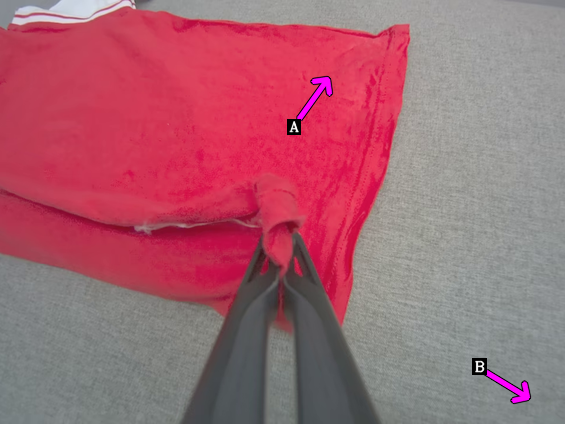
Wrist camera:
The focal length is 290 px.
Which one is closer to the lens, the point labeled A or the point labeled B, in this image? point labeled B
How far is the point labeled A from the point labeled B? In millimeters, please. 216
